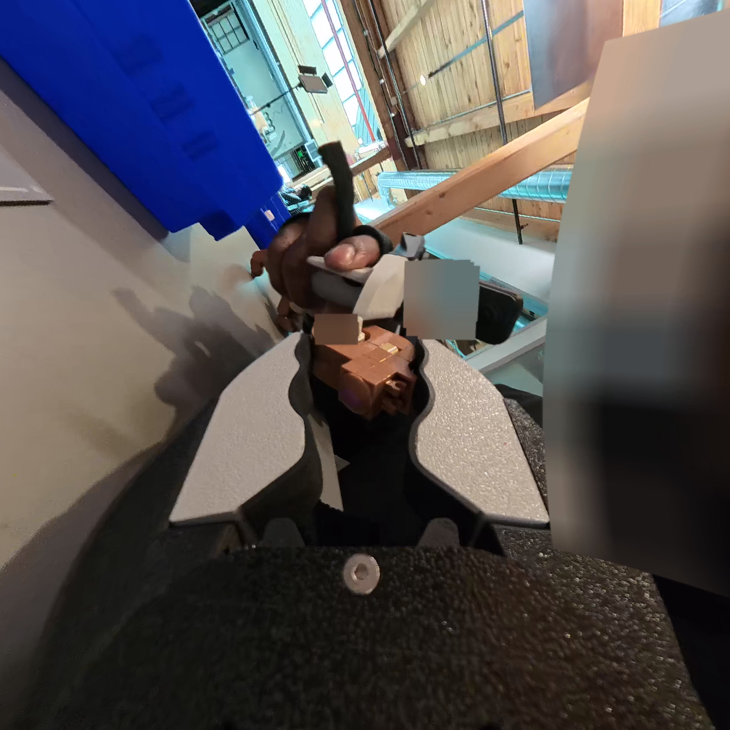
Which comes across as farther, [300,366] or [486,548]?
[300,366]

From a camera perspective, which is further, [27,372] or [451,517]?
[27,372]

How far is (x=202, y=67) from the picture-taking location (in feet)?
0.594

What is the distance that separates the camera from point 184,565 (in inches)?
2.09

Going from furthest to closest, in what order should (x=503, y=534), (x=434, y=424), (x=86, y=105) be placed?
1. (x=86, y=105)
2. (x=434, y=424)
3. (x=503, y=534)

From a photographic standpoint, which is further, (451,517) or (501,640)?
(451,517)

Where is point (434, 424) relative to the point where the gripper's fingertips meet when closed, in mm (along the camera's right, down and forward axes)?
(19, 27, -61)

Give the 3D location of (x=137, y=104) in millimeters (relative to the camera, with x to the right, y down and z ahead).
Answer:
(-139, -159, 188)

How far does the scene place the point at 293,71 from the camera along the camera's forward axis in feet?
15.734

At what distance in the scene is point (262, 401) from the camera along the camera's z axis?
8.9 cm

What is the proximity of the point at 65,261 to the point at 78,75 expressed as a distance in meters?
0.126

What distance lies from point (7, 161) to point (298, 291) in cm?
14.3

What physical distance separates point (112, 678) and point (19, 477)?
0.079 metres

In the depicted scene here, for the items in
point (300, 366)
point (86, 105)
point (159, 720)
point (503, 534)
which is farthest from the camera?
point (86, 105)

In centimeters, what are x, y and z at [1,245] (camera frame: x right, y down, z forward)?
(-13.5, -4.4, 11.3)

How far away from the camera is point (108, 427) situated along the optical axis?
0.117 metres

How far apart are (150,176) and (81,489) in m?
0.219

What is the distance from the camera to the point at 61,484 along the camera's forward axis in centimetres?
9.4

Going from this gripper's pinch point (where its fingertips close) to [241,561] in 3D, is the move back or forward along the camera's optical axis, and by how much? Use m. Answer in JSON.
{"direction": "back", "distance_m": 0.092}

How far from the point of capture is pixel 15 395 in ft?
0.307

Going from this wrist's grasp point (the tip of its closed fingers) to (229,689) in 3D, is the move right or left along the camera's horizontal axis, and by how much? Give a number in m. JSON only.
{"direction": "left", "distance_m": 0.016}

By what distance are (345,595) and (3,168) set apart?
20.5cm

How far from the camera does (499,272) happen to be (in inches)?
131.69

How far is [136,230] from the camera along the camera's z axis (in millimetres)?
206

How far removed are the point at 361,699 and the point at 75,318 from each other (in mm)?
161

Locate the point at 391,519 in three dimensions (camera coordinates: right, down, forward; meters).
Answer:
(0.023, 0.138, 0.273)

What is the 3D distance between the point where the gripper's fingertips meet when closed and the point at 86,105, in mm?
224
